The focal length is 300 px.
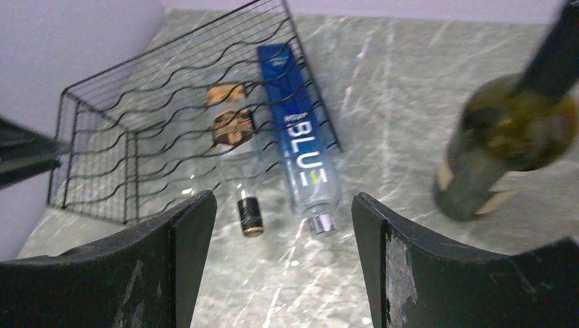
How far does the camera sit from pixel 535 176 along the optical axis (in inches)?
8.79

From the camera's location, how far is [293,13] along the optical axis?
599 mm

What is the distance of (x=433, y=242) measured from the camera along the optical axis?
0.266 ft

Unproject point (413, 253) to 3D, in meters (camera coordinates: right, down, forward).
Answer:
(0.029, 0.022, 0.073)

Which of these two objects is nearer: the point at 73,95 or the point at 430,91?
the point at 430,91

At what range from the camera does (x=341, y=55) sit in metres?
0.523

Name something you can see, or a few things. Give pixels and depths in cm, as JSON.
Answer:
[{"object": "bottle caps", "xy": [250, 215], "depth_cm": 37.1}]

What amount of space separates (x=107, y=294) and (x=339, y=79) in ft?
1.590

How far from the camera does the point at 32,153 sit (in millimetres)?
332

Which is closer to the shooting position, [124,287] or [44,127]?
[124,287]

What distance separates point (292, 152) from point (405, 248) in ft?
1.007

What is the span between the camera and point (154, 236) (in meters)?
0.089

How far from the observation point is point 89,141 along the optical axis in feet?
2.033

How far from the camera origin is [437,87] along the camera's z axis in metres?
0.448

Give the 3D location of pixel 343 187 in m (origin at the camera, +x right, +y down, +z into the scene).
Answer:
(0.070, 0.036, 0.426)

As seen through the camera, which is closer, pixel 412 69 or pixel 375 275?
pixel 375 275

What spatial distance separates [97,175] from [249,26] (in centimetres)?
42.4

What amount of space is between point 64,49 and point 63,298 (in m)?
0.697
